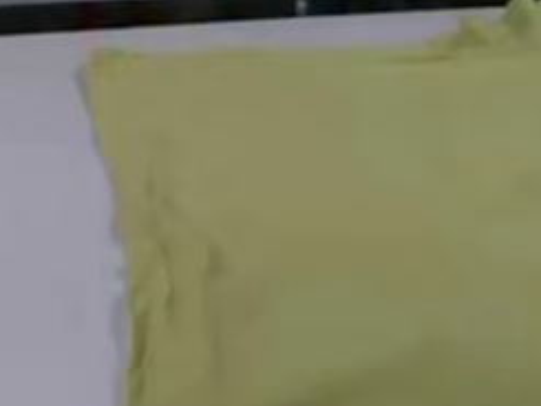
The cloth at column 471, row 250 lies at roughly 34.5 cm from the camera.
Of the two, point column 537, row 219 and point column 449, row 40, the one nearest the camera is point column 537, row 219.
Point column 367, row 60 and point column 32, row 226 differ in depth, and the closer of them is point column 32, row 226.
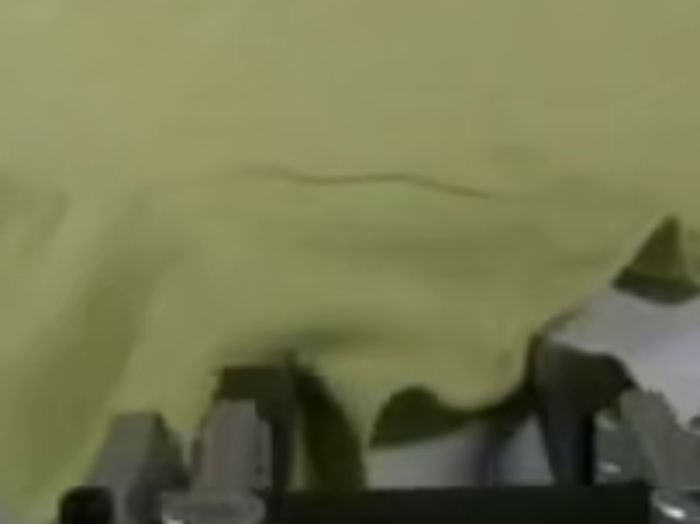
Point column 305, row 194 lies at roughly 28.9 cm from the camera.
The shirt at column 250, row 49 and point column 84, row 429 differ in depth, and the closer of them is point column 84, row 429.
